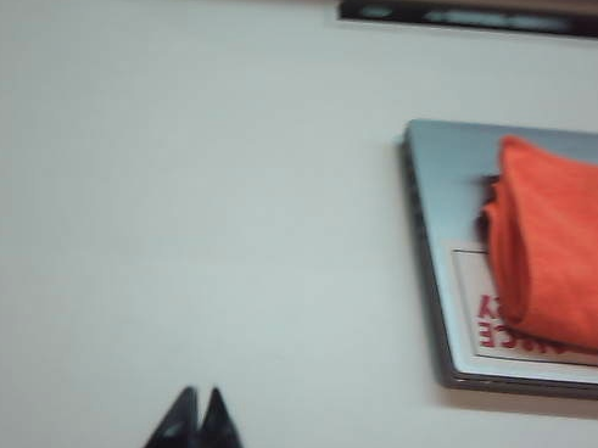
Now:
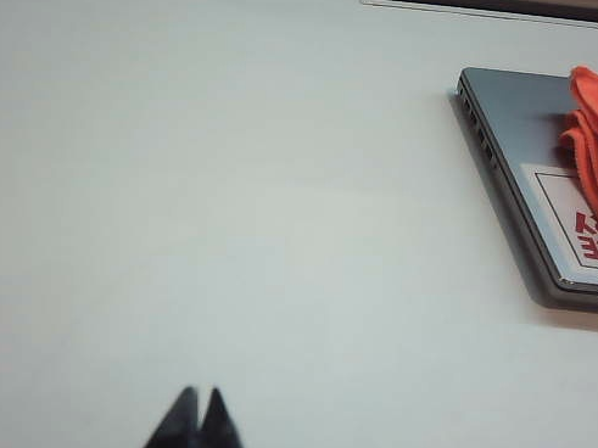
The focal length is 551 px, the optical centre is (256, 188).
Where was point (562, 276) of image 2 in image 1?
[456, 367]
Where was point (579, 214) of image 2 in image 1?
[484, 297]
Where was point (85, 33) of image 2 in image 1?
[57, 85]
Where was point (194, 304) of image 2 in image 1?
[143, 400]
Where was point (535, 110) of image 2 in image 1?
[468, 171]
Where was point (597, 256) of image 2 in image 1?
[491, 343]
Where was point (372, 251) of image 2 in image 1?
[302, 334]
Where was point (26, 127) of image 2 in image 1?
[1, 208]
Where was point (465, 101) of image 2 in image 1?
[408, 156]
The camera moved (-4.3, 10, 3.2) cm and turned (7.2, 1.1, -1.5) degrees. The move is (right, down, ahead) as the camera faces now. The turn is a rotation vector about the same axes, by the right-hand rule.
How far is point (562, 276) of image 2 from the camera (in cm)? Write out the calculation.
In image 1: (456, 367)
Lens distortion: small
With the camera's turn undone = (456, 367) rotated by (-7.2, -1.1, 1.5) degrees = (448, 451)
Disparity in y = 451 − 276 = 175 px
Pixels from centre = 451 − 188 = 263 px
Depth = (focal length × move down − pixels from centre × move ahead) / disparity = (551 × 10 − 263 × 3.2) / 175 = (5510 − 841.6) / 175 = 4668.4 / 175 = 26.7 cm
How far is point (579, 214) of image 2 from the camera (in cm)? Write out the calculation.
In image 1: (484, 297)
Lens distortion: small
With the camera's turn undone = (484, 297) rotated by (-7.2, -1.1, 1.5) degrees = (475, 376)
Disparity in y = 376 − 214 = 162 px
Pixels from centre = 376 − 188 = 188 px
Depth = (focal length × move down − pixels from centre × move ahead) / disparity = (551 × 10 − 188 × 3.2) / 162 = (5510 − 601.6) / 162 = 4908.4 / 162 = 30.3 cm
